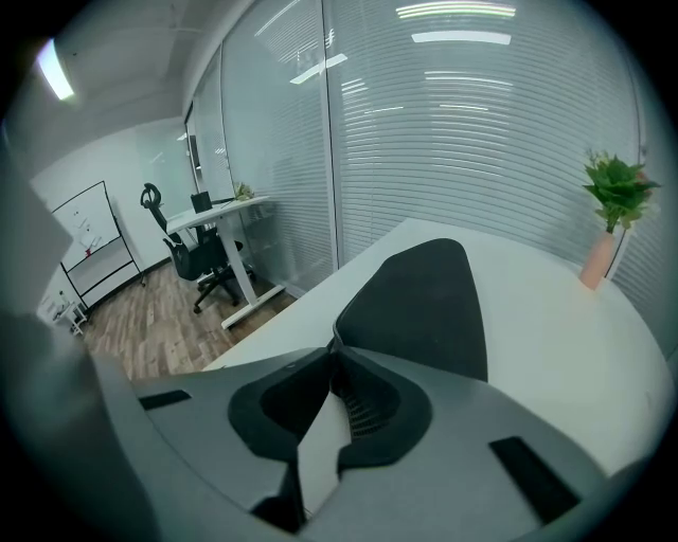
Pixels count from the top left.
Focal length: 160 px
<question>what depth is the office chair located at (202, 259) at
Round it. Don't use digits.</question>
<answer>One hundred seven centimetres.</answer>
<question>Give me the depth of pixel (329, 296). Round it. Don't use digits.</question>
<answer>Nineteen centimetres.</answer>
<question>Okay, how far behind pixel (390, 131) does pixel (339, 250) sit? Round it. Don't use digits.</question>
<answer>Thirty-seven centimetres.</answer>
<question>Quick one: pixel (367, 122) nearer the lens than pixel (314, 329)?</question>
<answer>No.</answer>
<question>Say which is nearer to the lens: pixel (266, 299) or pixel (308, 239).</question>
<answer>Pixel (308, 239).</answer>
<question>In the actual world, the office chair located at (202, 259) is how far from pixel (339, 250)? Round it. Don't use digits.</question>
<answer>One hundred fourteen centimetres.</answer>
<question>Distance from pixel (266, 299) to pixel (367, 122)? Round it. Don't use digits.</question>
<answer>One hundred thirty-four centimetres.</answer>
